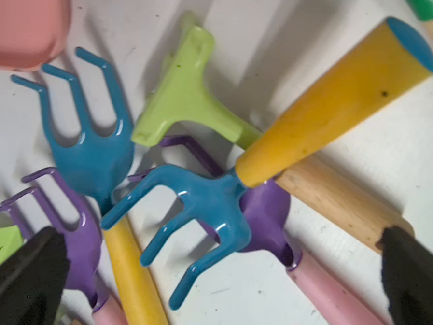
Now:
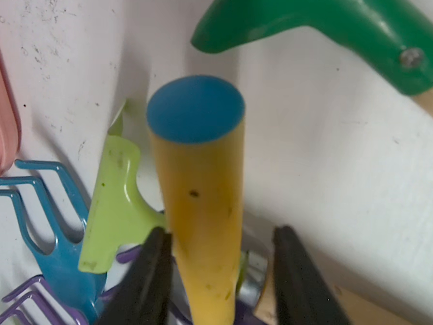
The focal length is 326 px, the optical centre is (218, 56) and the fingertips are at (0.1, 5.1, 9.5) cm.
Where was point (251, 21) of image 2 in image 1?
out of view
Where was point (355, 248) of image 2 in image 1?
[349, 149]
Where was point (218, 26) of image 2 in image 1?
out of view
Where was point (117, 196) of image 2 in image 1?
[188, 76]
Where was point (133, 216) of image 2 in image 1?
[196, 97]
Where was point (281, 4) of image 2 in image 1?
out of view
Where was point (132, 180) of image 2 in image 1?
[203, 67]
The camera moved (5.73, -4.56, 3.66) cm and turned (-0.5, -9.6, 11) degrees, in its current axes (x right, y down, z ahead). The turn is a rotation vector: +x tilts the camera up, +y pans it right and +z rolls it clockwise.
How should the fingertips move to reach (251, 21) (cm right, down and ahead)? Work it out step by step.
In image 1: out of view, so can't triangulate
Estimated depth ≈ 9.3 cm
Right of the camera = (x − centre x) × depth ÷ focal length = (251 − 218) × 9.3 ÷ 326 = 0.9 cm
Down from the camera = (y − centre y) × depth ÷ focal length = (21 − 56) × 9.3 ÷ 326 = -1.0 cm
From the fingertips = (right, down, depth) − fingertips = (0.9, -1.0, 9.3) − (0.1, 5.1, 9.5) = (0.8, -6.1, -0.2) cm
Between the fingers? no
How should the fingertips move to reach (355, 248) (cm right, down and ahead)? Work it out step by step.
In image 1: (349, 149)
Lens distortion: small
Without the rotation = (349, 149) rotated by (0.5, 9.6, -11) degrees = (434, 120)
Shift in y = 120 − 248 = -128 px
Pixels from centre = 120 − 56 = 64 px
Depth = (focal length × move down − pixels from centre × move ahead) ÷ shift = (326 × (-4.56) − 64 × 3.66) ÷ (-128) = (-1486.56 − 234.24) ÷ (-128) = -1720.8 ÷ (-128) = 13.4 cm
Right of the camera ≈ 5.7 cm
Down from the camera ≈ 7.4 cm
From the fingertips = (right, down, depth) − fingertips = (5.7, 7.4, 13.4) − (0.1, 5.1, 9.5) = (5.6, 2.3, 3.9) cm
Between the fingers? no
